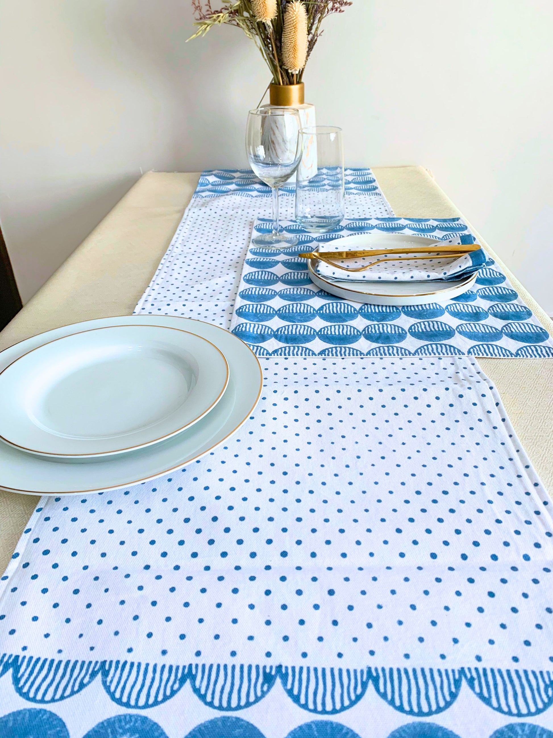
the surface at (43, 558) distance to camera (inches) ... 24.0
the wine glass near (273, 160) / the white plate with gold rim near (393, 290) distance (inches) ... 9.2
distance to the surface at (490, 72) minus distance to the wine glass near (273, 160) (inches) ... 19.3
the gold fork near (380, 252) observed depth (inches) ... 36.9
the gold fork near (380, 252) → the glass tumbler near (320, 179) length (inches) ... 6.1
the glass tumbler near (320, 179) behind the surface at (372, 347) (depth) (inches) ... 8.4
